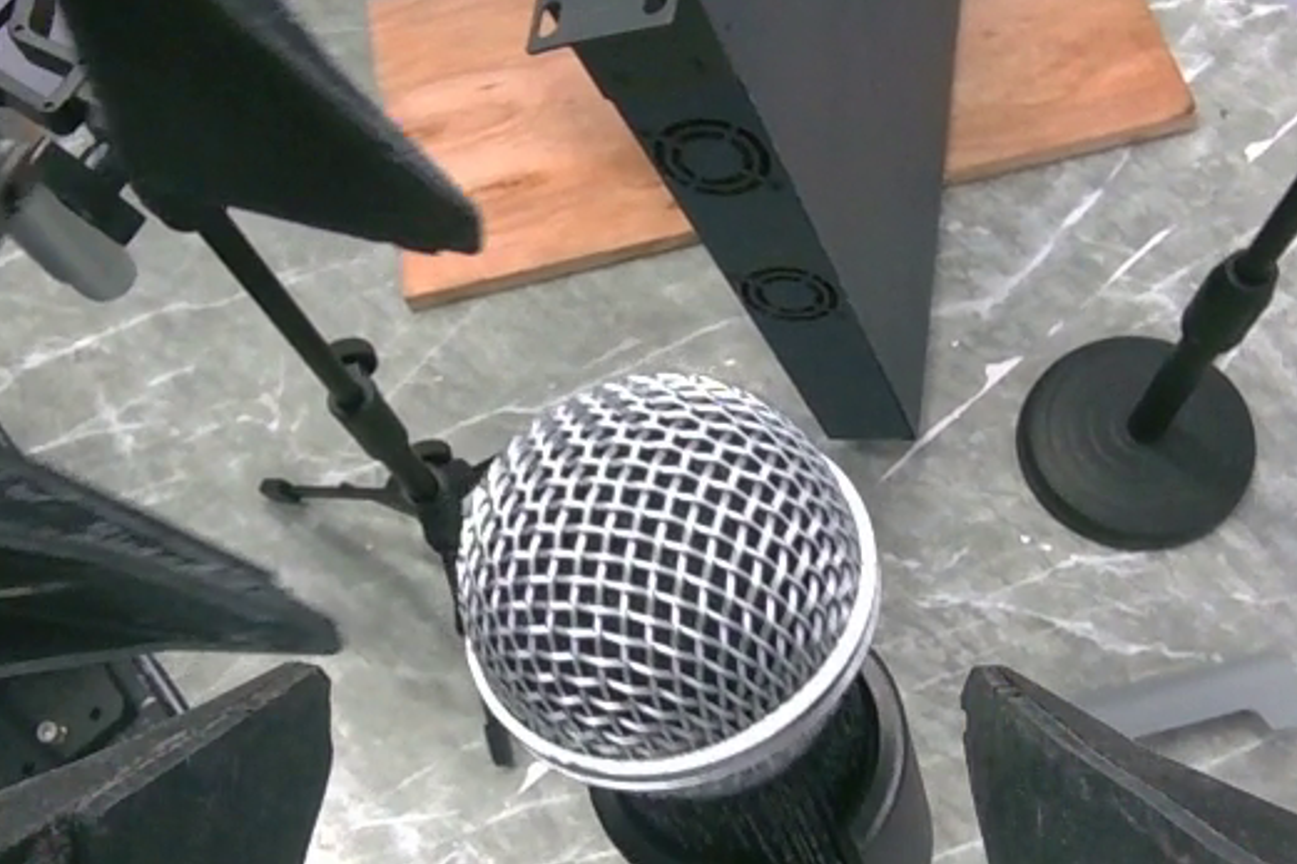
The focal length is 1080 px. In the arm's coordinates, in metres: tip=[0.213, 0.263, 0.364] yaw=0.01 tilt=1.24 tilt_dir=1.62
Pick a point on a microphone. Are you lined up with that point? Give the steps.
Microphone: pixel (665, 561)
Spot straight below the gripper: (640, 686)
Error right in the image ≈ 0.008 m
Error up in the image ≈ 0.005 m
Image right, in the arm's axes = (cos(yaw), sin(yaw)) = (cos(0.01), sin(0.01)) = (1.000, 0.010)
Image up, in the arm's axes = (-sin(yaw), cos(yaw)) = (-0.010, 1.000)
Move = error right * image right + error up * image up = 0.008 * (1.000, 0.010) + 0.005 * (-0.010, 1.000) = (0.008, 0.005) m
Target = tip + move = (0.213, 0.263) + (0.008, 0.005) = (0.221, 0.268) m
Distance to move = sqrt(0.008^2 + 0.005^2) = 0.009 m
Lined up (within 0.02 m)? 0.009 < 0.02, so yes
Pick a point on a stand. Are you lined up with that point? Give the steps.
Stand: pixel (1133, 436)
Spot straight below the gripper: (640, 686)
Error right in the image ≈ 0.182 m
Error up in the image ≈ 0.197 m
Image right, in the arm's axes = (cos(yaw), sin(yaw)) = (cos(0.01), sin(0.01)) = (1.000, 0.010)
Image up, in the arm's axes = (-sin(yaw), cos(yaw)) = (-0.010, 1.000)
Move = error right * image right + error up * image up = 0.182 * (1.000, 0.010) + 0.197 * (-0.010, 1.000) = (0.180, 0.199) m
Target = tip + move = (0.213, 0.263) + (0.180, 0.199) = (0.393, 0.462) m
Distance to move = sqrt(0.180^2 + 0.199^2) = 0.268 m
Lined up (within 0.02 m)? 0.268 >= 0.02, so no
